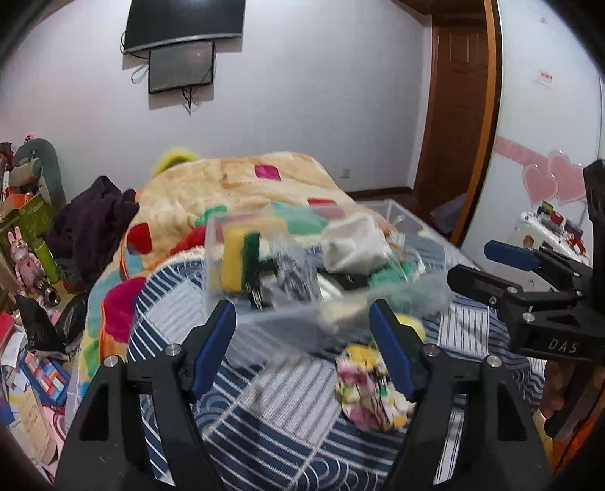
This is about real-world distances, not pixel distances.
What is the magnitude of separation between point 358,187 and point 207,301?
2.05 metres

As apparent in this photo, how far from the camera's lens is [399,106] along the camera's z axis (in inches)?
67.44

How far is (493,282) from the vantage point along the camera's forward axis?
101mm

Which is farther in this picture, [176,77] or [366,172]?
[366,172]

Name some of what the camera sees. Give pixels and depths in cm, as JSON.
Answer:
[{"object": "yellow-and-green sponge", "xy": [239, 261], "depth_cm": 23.4}]

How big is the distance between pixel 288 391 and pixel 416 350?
0.442 ft

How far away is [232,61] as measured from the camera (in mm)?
1051

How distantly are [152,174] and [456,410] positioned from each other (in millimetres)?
1665

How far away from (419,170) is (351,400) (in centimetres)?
241.5

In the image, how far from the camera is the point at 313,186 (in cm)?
75.6

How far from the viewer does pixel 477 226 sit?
1.10 metres

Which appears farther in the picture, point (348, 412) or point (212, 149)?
point (212, 149)

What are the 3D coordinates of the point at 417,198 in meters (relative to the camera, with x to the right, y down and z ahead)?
(1.203, -0.497, 2.209)

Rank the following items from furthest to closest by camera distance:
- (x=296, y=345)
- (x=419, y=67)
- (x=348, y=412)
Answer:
(x=419, y=67)
(x=296, y=345)
(x=348, y=412)

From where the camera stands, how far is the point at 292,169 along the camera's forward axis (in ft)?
2.63

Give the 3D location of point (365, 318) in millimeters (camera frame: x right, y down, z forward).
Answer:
(54, 63, 189)

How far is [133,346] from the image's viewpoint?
0.18 m

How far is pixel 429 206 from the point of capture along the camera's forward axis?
2061mm
